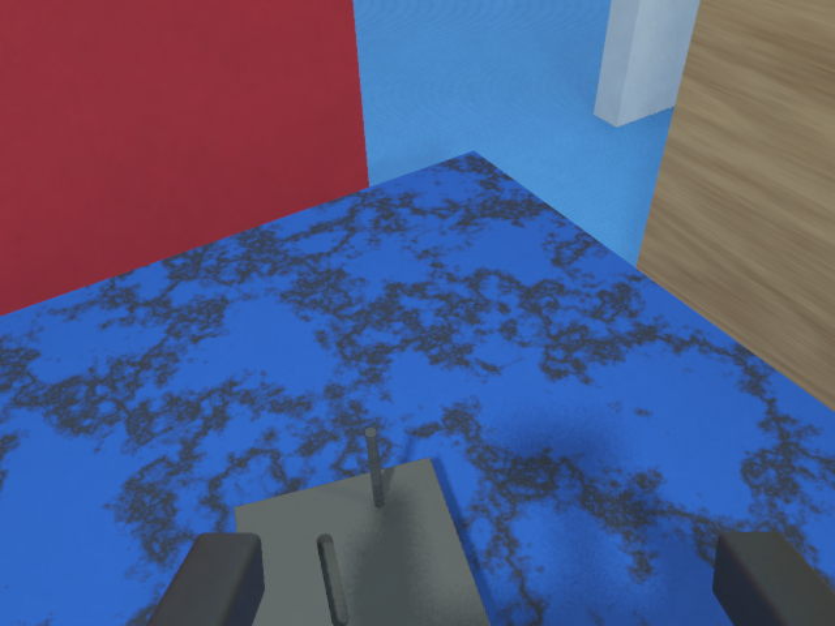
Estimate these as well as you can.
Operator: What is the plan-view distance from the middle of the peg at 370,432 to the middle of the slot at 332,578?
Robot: 37 mm
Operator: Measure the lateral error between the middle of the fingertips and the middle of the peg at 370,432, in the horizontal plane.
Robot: 101 mm
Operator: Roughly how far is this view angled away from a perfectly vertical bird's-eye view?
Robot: 47 degrees
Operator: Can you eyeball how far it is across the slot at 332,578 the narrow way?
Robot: 7 mm
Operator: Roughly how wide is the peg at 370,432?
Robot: 4 mm
